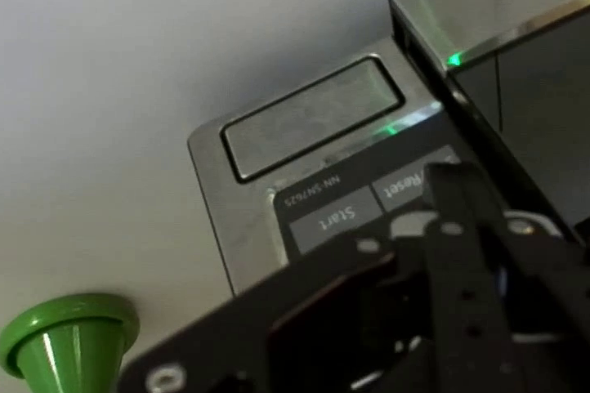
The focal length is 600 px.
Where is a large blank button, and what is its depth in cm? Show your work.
Location: (314, 118)
Opposite edges: (227, 157), (390, 78)
Size in the image = sqrt((390 - 227)^2 + (157 - 78)^2) = 181 px
Actual size: about 6.5 cm
Depth = focal length * actual size / size in the image = 600 * 6.5 / 181 = 21.5 cm
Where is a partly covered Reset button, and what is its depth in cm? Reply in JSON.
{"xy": [397, 185], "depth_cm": 19.2}
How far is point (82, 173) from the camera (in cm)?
25.2
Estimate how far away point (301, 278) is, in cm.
10.9
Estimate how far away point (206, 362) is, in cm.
8.8
